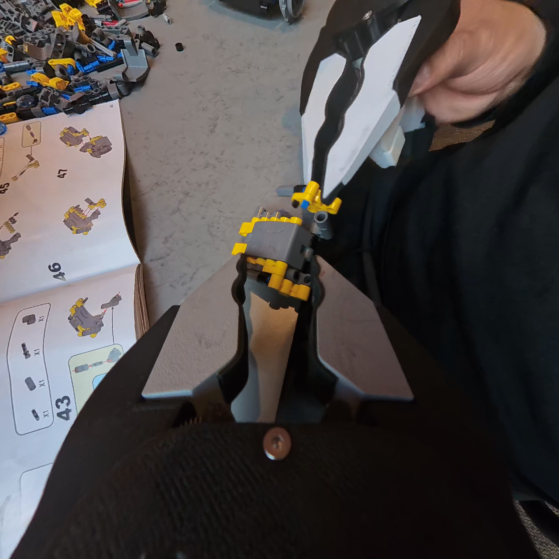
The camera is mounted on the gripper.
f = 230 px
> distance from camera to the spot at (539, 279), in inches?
4.9 inches
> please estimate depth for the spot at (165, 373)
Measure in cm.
6.8 centimetres
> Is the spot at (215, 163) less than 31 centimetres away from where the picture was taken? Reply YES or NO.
YES
